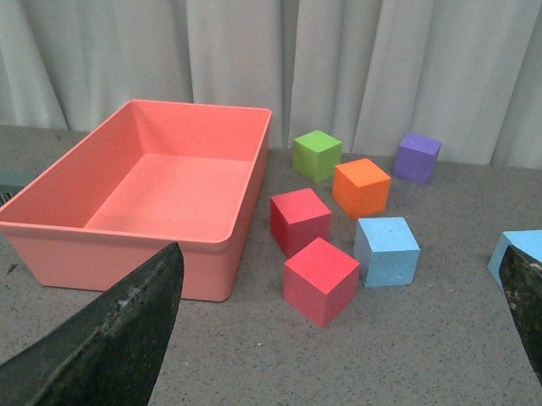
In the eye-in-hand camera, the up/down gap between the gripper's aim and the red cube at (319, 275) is 208 mm down.
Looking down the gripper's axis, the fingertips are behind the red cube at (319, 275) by 217 mm.
